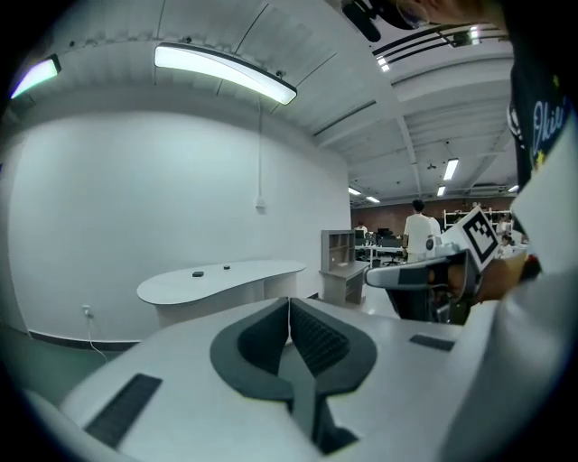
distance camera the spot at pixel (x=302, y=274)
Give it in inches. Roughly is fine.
It's about 70 inches away.

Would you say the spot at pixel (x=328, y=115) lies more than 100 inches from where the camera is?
no

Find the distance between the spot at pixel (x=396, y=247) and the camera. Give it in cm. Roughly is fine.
Around 334 centimeters.

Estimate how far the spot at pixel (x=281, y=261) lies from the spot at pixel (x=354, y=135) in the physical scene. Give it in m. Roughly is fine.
2.35 meters

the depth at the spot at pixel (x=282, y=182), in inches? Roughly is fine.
About 63 inches from the camera.

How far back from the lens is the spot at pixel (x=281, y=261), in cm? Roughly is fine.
I'd estimate 131 centimeters.

